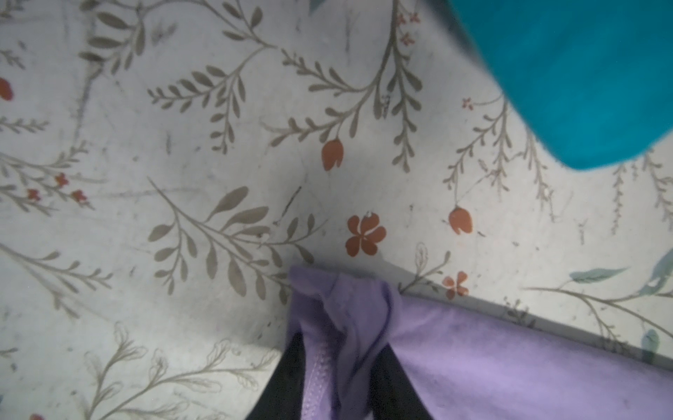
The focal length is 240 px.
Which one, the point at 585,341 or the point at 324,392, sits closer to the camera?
the point at 324,392

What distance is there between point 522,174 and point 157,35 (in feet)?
0.446

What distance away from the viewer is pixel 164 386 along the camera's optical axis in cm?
9.5

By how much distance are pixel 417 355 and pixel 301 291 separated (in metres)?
0.052

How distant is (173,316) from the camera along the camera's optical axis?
90 millimetres

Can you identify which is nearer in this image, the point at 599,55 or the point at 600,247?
the point at 599,55

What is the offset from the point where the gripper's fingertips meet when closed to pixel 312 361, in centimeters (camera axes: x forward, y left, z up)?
(-0.6, 0.8, -0.2)

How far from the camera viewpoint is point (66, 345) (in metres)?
0.088

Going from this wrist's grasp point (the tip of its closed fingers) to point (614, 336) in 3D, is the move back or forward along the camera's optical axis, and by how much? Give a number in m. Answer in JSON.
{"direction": "forward", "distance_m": 0.019}

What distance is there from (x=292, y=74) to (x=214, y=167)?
0.040 metres

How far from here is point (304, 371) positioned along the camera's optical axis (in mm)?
87

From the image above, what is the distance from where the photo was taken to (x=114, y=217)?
8.1 cm

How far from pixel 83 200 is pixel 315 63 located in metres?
0.089

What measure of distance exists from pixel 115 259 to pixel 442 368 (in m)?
0.131

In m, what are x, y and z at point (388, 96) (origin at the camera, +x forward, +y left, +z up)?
(0.083, -0.018, 0.037)

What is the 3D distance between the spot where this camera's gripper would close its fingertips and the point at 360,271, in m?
0.030

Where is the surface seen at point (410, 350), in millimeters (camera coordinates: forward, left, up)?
(94, -29, -52)

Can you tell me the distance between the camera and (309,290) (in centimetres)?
8.8

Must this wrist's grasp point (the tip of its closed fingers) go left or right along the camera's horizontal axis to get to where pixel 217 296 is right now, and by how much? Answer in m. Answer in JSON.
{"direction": "left", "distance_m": 0.045}

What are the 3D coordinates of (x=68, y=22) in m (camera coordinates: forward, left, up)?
(0.070, 0.080, 0.052)

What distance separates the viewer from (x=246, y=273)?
0.090 m

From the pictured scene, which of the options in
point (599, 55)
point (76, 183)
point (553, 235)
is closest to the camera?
point (599, 55)

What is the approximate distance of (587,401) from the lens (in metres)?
0.110

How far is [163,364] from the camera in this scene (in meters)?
0.093

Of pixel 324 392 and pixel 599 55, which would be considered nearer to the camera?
pixel 599 55

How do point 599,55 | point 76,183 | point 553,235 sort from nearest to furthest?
1. point 599,55
2. point 76,183
3. point 553,235

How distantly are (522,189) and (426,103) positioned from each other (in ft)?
0.170
